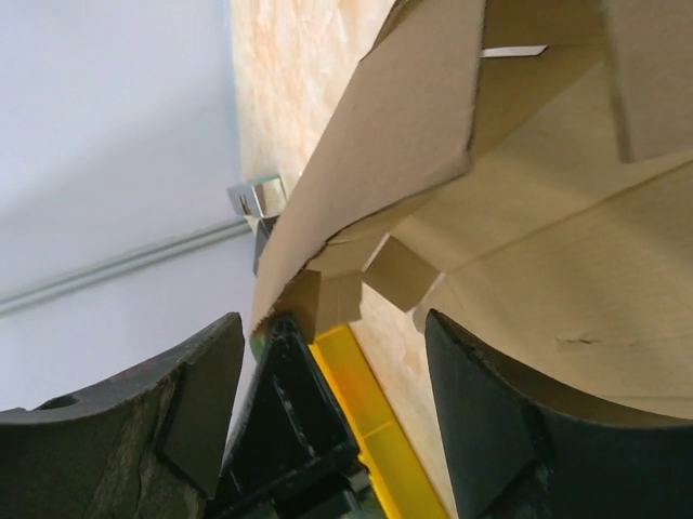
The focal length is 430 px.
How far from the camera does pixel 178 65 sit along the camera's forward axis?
0.555 metres

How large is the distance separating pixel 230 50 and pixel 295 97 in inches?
8.12

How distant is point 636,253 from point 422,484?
1.273 feet

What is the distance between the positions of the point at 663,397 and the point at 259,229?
475 mm

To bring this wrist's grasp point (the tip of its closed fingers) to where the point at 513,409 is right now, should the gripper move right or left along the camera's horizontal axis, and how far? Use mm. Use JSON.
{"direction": "right", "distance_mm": 34}

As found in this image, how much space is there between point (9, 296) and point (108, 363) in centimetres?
21.6

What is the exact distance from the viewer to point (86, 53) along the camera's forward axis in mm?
489

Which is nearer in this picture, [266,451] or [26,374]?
[266,451]

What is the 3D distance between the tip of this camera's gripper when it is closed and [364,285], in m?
0.303

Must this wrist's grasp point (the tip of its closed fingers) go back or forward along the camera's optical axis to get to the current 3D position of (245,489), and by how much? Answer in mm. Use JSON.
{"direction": "forward", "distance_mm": 57}

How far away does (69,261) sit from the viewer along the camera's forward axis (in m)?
0.748

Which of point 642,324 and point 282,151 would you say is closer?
point 642,324

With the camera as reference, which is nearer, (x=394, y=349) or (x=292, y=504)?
(x=292, y=504)

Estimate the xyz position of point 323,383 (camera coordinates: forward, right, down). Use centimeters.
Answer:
(23.5, -1.3, 6.7)

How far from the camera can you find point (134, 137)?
2.002ft

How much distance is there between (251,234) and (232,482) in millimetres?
737

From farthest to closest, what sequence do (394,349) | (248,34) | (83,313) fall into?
(83,313) > (248,34) > (394,349)

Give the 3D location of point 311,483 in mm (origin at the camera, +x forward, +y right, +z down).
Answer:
(209, -17, 110)

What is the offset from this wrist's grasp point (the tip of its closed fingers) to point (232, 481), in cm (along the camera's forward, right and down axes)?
(5.7, -5.2, 8.7)

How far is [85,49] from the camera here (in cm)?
48.5

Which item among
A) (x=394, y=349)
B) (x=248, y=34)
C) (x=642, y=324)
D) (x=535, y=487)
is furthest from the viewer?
(x=248, y=34)

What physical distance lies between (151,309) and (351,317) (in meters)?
0.619

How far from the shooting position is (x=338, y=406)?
232 millimetres

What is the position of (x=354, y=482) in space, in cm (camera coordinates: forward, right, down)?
(20.6, 0.4, 10.8)

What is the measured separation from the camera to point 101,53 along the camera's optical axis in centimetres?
49.7

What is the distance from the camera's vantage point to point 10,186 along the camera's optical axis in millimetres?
576

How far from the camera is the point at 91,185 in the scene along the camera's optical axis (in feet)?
2.103
